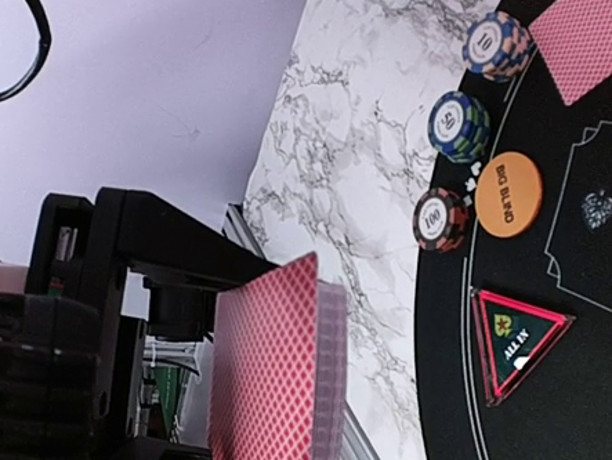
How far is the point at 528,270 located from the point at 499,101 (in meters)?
0.105

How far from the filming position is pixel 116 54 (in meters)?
0.572

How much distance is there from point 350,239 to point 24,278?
311 mm

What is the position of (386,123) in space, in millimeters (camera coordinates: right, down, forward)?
(66, -88, 385)

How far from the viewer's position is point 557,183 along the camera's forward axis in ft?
0.746

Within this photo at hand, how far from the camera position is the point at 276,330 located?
0.122m

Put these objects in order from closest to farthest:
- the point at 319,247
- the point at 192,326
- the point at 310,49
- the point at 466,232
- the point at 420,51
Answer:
1. the point at 466,232
2. the point at 420,51
3. the point at 319,247
4. the point at 192,326
5. the point at 310,49

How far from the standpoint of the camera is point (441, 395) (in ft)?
0.921

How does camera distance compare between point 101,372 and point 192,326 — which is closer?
point 101,372

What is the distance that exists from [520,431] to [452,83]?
22.9 cm

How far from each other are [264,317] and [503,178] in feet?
0.614

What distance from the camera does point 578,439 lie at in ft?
0.623

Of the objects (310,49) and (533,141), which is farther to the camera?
(310,49)

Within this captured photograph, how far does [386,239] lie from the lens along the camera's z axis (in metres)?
0.365

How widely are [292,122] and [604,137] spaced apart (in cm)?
40.4

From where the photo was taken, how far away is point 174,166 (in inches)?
27.34

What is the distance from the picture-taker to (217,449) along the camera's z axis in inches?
5.83

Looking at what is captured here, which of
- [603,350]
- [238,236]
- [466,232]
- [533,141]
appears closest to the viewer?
[603,350]

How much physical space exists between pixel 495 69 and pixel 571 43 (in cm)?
4.8

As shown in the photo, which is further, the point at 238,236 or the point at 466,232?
the point at 238,236

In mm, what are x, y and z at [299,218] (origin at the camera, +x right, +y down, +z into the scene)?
(-7, -12, 507)

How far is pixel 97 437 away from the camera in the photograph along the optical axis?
5.23 inches

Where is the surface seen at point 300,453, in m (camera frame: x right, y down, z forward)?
(-0.001, 0.051, 0.101)
